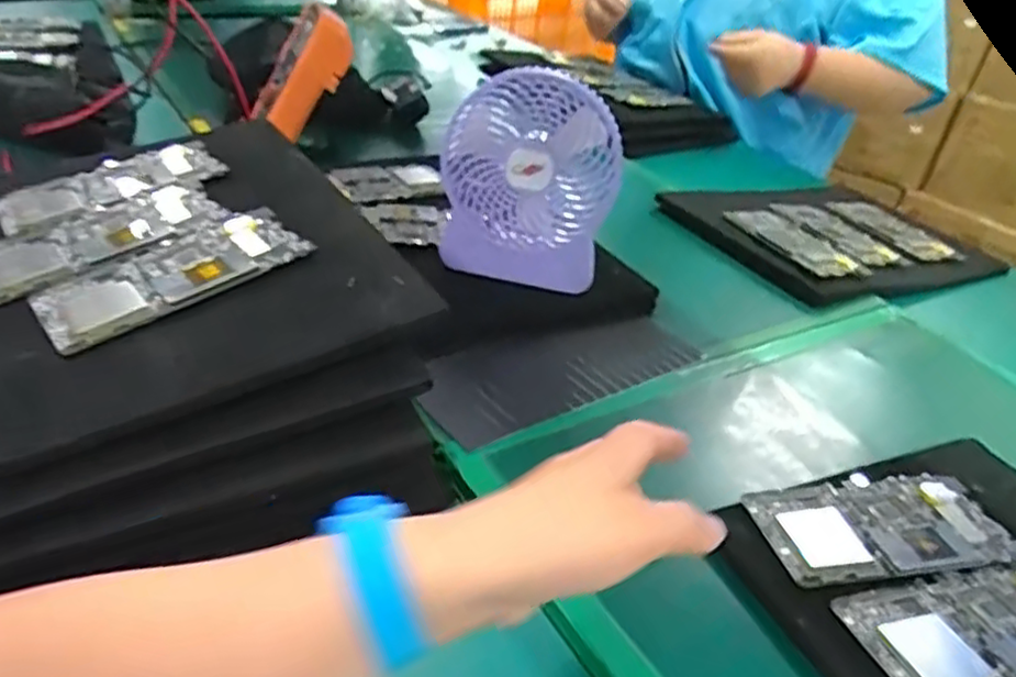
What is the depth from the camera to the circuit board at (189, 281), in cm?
44.9
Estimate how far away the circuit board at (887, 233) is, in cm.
82.2
